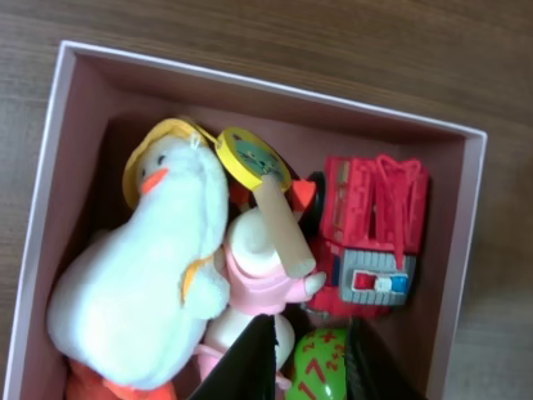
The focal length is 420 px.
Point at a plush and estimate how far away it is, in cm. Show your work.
Pixel: (143, 290)
Edge pixels: (89, 247), (221, 312)
Apparent size = √((221 − 89)² + (312 − 247)²) = 147 px
Actual size ≈ 7.2 cm
Depth = focal length × actual size / apparent size = 420 × 7.2 / 147 = 20.6 cm
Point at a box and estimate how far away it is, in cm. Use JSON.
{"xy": [80, 190], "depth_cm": 20.8}
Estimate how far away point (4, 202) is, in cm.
23.5
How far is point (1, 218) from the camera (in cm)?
23.5
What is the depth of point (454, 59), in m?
0.30
